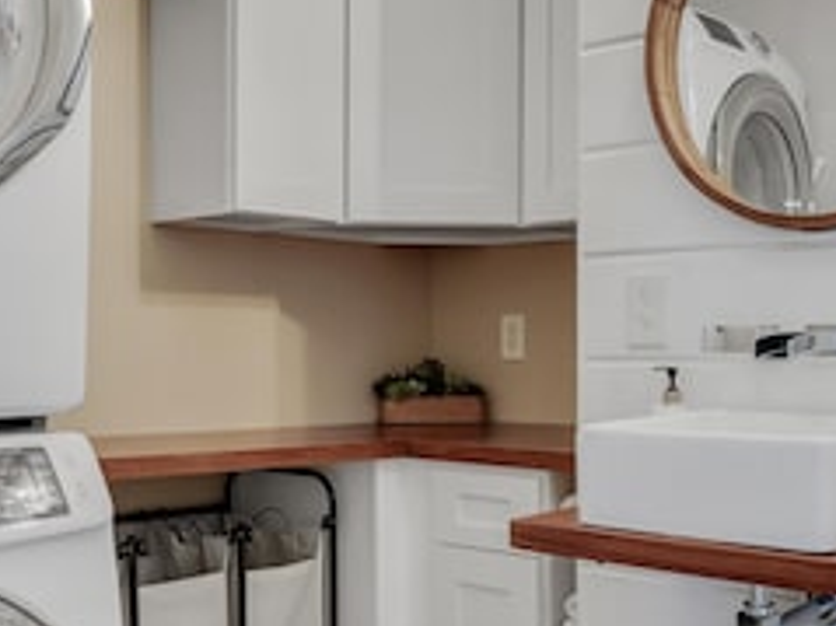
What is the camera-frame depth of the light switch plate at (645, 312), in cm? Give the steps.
Opposite edges: (645, 276), (645, 350)
Actual span parallel to the image plane ≈ 13.0 cm
Span in the image = 350 − 276 = 74 px
Focal length ≈ 1130 px
Distance from the camera = focal length × actual span / span in the image = 1130 × 13.0 / 74 = 198.5 cm
